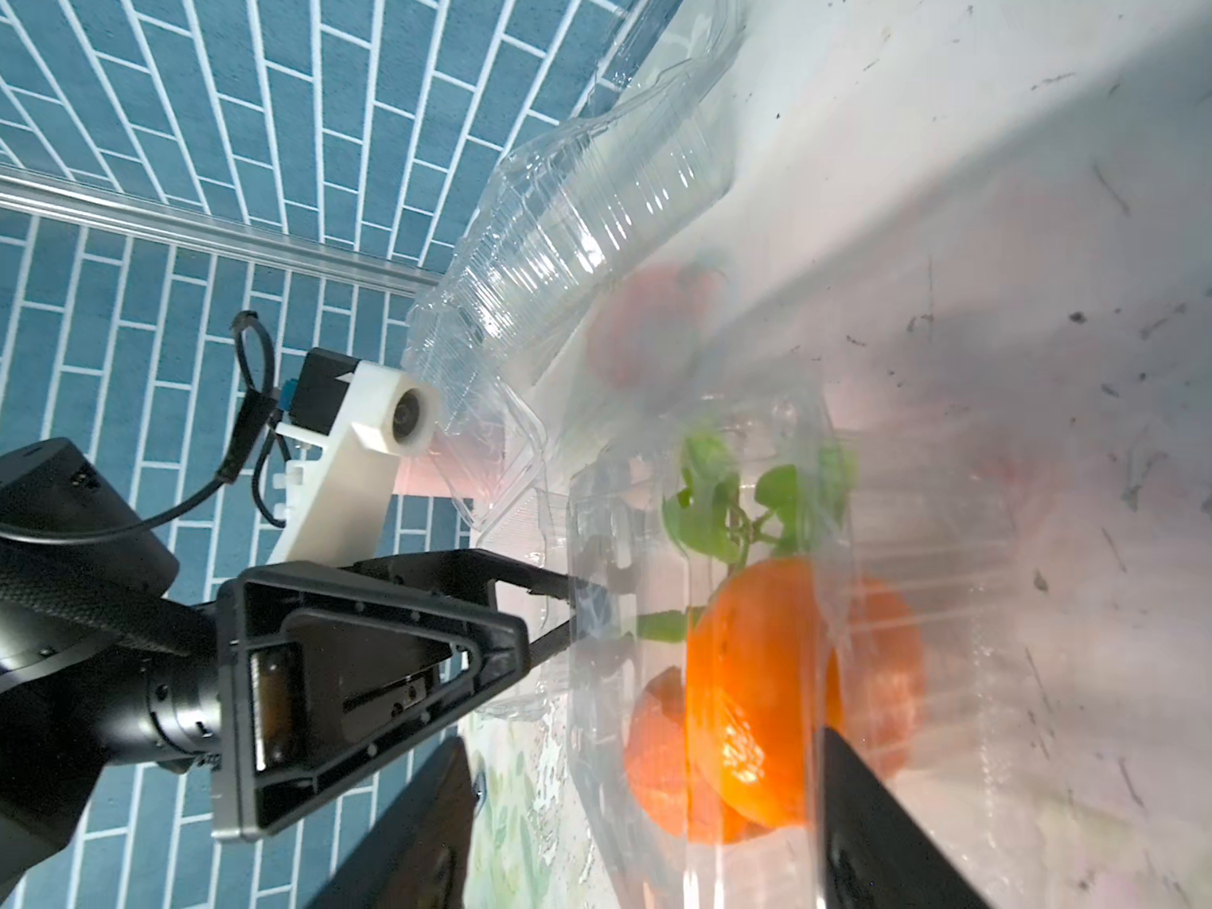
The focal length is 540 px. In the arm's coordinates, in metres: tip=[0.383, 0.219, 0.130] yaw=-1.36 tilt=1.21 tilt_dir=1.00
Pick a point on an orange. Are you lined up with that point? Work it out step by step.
Orange: at (757, 698)
Where the gripper would land if lowered vertically: (1003, 703)
Gap right in the picture ≈ -0.011 m
Gap up in the picture ≈ 0.004 m
Picture right, in the arm's axes = (cos(yaw), sin(yaw)) = (cos(-1.36), sin(-1.36)) = (0.209, -0.978)
Picture up, in the arm's axes = (-sin(yaw), cos(yaw)) = (0.978, 0.209)
Move = gap right · picture right + gap up · picture up = -0.011 · (0.209, -0.978) + 0.004 · (0.978, 0.209) = (0.002, 0.012) m
Goal = tip + move = (0.383, 0.219) + (0.002, 0.012) = (0.385, 0.231) m
Length of the move = √(0.002² + 0.012²) = 0.012 m
Lined up (within 0.02 m)? 0.012 < 0.02, so yes
